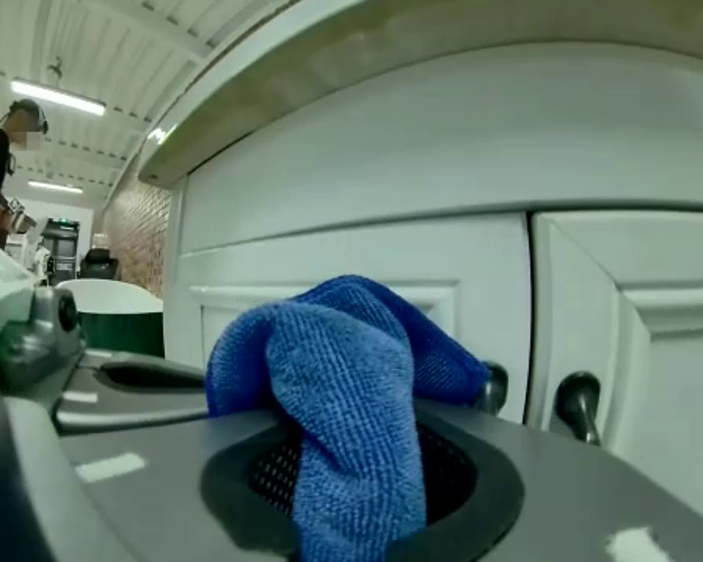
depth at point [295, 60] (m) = 0.102
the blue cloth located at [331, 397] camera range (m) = 0.066
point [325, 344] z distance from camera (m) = 0.073
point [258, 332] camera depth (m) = 0.081
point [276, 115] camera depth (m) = 0.148
